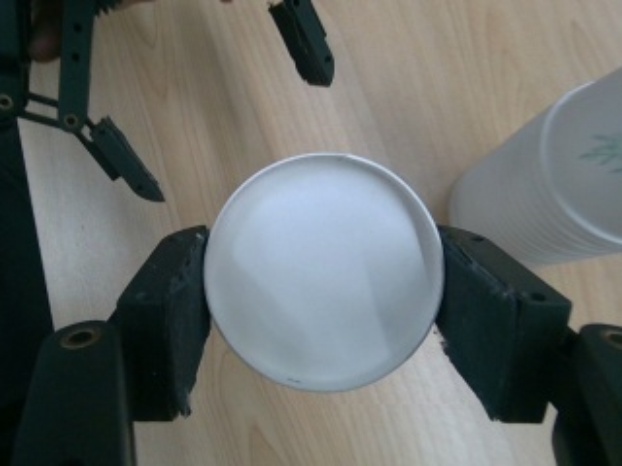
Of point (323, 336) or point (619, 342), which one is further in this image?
point (323, 336)

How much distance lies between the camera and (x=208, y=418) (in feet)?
0.780

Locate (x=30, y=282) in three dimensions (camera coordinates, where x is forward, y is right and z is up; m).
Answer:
(0.297, -0.207, -0.037)

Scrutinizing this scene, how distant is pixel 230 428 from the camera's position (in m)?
0.237

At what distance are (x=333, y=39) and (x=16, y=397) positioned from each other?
0.321m

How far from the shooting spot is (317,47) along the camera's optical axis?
0.188 m

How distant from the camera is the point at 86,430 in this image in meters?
0.048

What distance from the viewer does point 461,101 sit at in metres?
0.287

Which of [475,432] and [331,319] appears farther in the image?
[475,432]

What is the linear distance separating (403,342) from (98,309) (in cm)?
21.6

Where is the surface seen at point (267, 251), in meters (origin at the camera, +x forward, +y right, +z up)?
(0.093, -0.010, -0.004)

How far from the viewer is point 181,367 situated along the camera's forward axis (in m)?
0.075

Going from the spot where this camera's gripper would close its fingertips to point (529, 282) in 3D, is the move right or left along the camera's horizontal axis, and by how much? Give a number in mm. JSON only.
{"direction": "right", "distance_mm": 37}

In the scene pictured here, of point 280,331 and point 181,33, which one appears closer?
point 280,331

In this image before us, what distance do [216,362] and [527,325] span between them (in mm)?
205

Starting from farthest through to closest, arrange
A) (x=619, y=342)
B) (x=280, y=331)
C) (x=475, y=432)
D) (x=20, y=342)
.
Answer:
(x=20, y=342)
(x=475, y=432)
(x=280, y=331)
(x=619, y=342)

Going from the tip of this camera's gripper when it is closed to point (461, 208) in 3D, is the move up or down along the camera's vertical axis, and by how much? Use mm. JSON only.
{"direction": "up", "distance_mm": 21}

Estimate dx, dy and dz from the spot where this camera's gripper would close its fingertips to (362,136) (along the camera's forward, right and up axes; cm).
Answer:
(16.5, 3.2, 6.9)

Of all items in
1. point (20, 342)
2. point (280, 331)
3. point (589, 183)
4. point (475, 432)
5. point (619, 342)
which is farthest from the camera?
point (20, 342)

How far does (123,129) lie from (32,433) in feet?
0.850

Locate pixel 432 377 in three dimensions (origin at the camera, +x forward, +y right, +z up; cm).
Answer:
(25.0, 7.0, -8.4)

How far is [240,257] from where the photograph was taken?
92 mm

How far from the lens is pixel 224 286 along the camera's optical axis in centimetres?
9.2

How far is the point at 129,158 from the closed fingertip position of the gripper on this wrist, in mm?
101

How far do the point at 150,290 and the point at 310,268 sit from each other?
0.035 m

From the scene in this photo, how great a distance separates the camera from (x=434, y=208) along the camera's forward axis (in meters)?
0.270

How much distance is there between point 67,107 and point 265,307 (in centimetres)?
12.3
